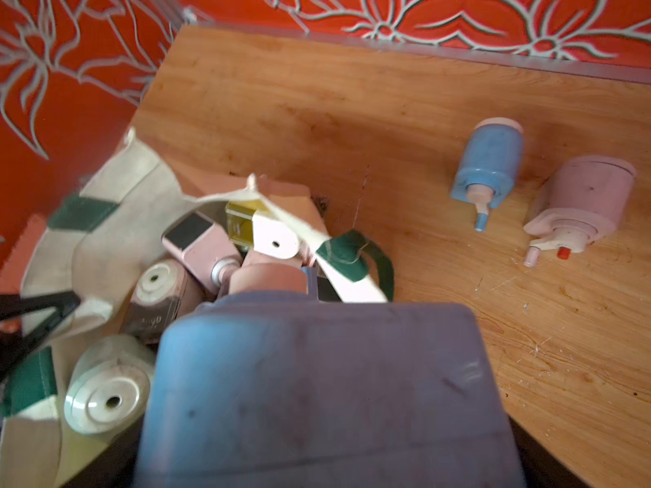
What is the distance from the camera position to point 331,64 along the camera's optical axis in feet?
1.568

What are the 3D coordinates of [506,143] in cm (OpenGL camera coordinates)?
(18.5, 9.6, -27.7)

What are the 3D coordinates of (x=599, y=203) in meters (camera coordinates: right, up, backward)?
(0.241, 0.033, -0.239)

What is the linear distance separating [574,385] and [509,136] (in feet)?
0.818

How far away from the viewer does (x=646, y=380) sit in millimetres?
269

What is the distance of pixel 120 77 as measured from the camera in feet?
1.969

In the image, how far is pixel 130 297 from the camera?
0.300 meters

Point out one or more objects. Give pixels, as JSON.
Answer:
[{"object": "blue pencil sharpener", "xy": [322, 393]}]

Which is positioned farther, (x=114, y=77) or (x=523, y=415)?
(x=114, y=77)

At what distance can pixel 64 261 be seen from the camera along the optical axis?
9.57 inches

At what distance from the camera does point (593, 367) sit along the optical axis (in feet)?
0.928

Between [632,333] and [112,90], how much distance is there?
0.932m

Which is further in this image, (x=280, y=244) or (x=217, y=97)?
(x=217, y=97)

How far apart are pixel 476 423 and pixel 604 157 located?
30.6 cm

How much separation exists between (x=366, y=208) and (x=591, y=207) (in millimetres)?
235

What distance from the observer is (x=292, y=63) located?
505 mm

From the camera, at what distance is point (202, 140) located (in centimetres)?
52.7

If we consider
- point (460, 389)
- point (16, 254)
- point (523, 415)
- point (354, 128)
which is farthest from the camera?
point (16, 254)
